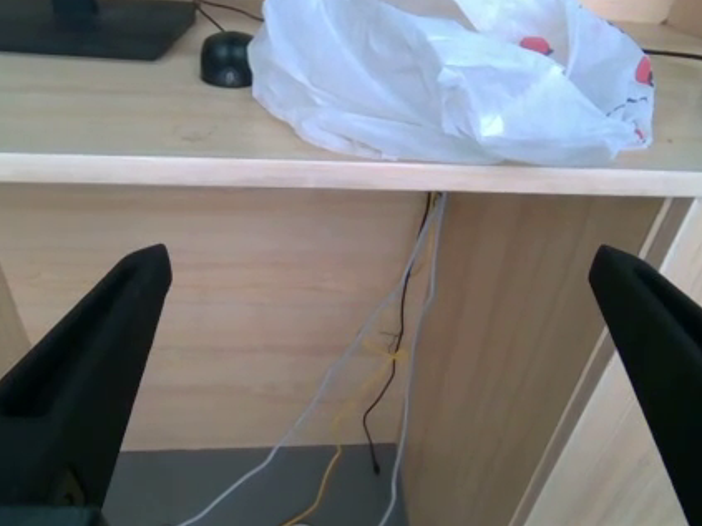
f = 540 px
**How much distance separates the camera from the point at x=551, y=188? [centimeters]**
35.9

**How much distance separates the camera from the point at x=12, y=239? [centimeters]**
82.6

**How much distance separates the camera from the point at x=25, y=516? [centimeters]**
6.2

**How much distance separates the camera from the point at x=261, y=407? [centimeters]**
107.0

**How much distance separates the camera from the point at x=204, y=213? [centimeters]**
81.8

